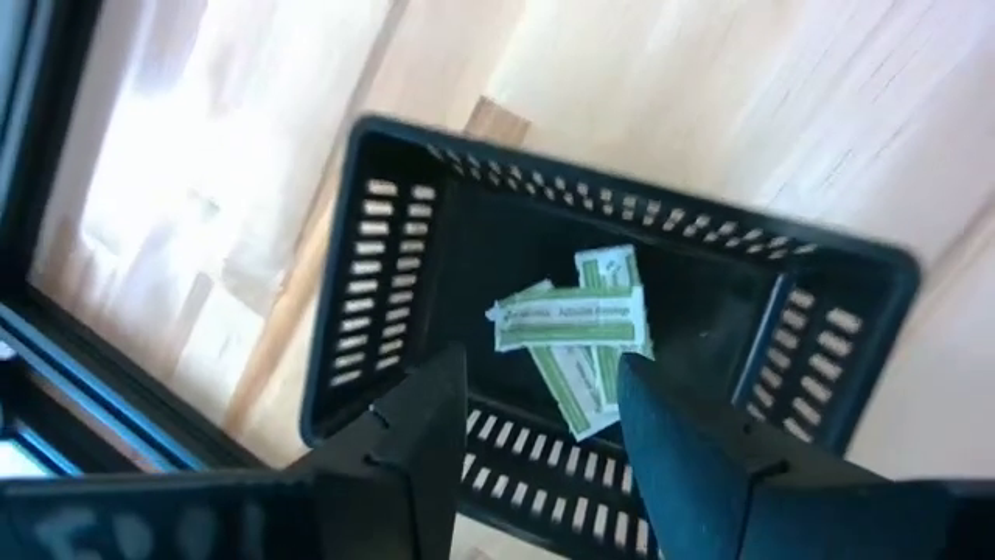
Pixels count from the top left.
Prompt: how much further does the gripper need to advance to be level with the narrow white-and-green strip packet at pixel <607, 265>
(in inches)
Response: about 3.1 inches

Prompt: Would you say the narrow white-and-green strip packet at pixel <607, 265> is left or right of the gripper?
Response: right

